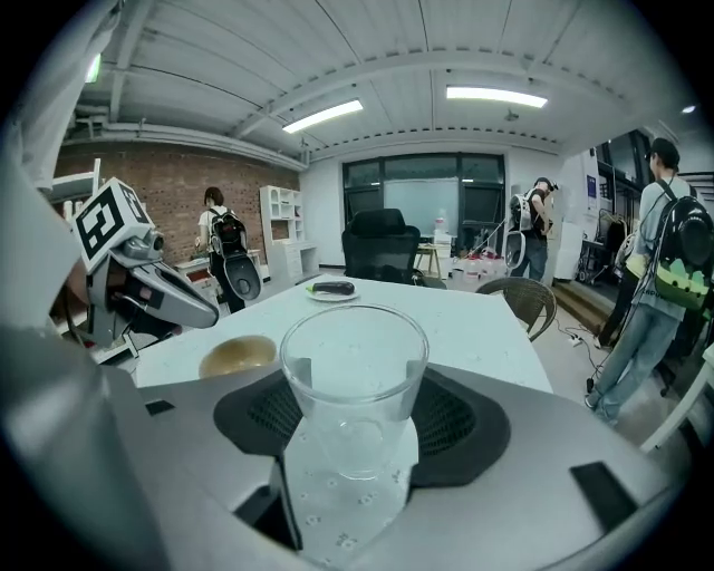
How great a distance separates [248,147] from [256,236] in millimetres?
1623

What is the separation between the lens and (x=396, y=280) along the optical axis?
1.052 meters

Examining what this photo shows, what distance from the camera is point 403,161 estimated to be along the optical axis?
10.209ft

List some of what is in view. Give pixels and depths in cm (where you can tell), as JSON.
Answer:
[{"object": "clear empty glass", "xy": [354, 390]}, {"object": "table", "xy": [469, 340], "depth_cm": 28.9}]

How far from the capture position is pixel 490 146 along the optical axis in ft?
7.039

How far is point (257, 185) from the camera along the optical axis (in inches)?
109.02

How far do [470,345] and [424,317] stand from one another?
0.129 m

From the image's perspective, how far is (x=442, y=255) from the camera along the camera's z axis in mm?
2767

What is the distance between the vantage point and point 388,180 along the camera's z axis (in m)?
3.333

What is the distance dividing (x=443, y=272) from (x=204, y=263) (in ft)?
12.028

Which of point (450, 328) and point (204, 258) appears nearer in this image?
point (450, 328)

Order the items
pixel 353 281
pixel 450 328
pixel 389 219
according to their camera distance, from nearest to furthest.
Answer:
pixel 450 328, pixel 353 281, pixel 389 219

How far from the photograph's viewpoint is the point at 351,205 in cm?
379.9

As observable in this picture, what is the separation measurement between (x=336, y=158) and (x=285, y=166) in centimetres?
116.8

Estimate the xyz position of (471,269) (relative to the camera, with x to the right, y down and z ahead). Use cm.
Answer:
(189.8, -16.4, 257.8)

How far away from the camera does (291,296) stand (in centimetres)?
54.8

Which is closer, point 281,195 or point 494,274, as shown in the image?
point 494,274

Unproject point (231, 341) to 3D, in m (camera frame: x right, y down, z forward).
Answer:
(-0.212, 0.104, 0.230)
